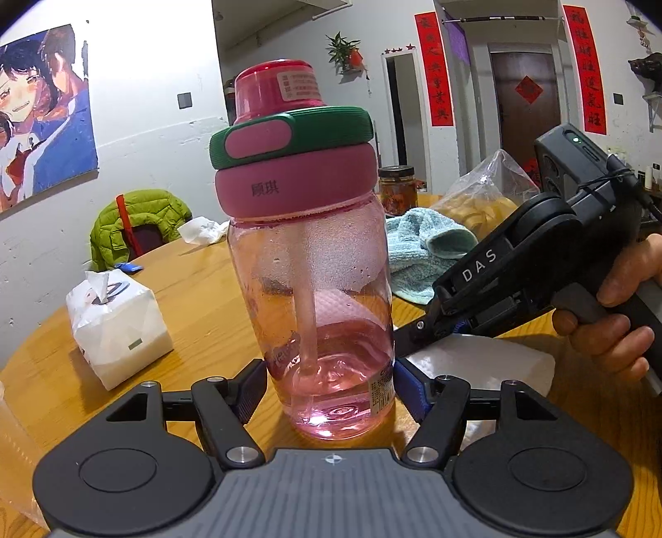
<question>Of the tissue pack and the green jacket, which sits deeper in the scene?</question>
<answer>the green jacket</answer>
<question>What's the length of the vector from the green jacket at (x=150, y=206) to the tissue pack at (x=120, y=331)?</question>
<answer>130.1 cm</answer>
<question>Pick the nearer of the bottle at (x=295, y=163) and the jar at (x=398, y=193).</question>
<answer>the bottle</answer>
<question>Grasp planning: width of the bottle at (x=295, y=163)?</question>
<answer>5.6 cm</answer>
